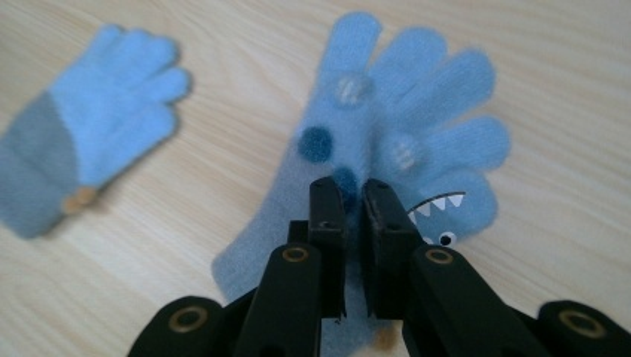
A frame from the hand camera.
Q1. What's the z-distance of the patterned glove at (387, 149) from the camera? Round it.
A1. 10 cm

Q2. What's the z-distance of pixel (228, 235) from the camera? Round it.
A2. 18 cm

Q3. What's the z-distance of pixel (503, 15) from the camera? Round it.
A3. 19 cm

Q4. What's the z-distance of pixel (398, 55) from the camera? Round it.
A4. 10 cm

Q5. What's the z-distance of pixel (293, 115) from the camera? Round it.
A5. 19 cm

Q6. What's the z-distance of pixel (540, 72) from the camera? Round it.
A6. 18 cm

